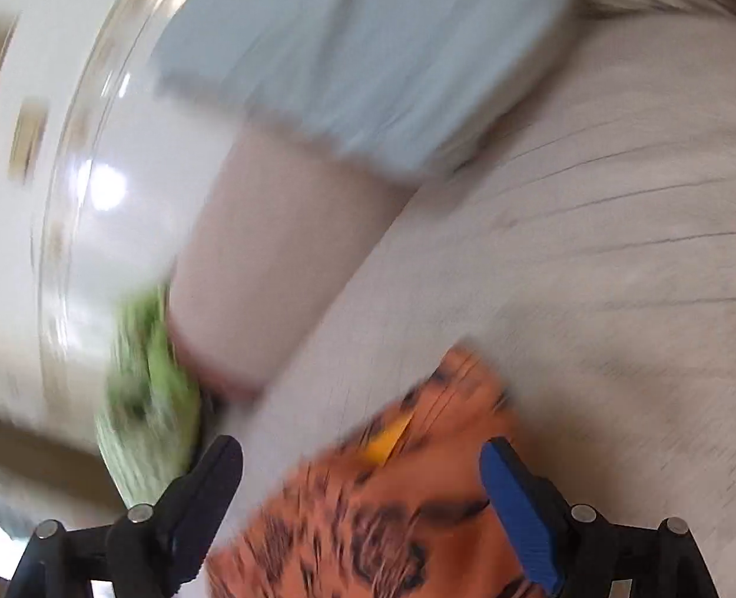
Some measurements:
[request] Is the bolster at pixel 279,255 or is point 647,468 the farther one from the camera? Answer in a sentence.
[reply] Checking the bolster at pixel 279,255 against point 647,468, the farther from the camera turns out to be the bolster at pixel 279,255.
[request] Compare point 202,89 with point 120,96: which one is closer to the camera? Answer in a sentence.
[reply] Of point 202,89 and point 120,96, the shallower in depth is point 202,89.
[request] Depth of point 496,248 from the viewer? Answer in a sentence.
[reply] From the viewpoint of this photo, point 496,248 is 0.246 m away.
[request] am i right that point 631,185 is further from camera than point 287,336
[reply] no
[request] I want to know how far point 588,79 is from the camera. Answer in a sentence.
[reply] The distance between the lens and point 588,79 is 0.209 m.
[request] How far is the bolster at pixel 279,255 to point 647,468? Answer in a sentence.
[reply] From the bolster at pixel 279,255 to point 647,468 it is 0.431 m.
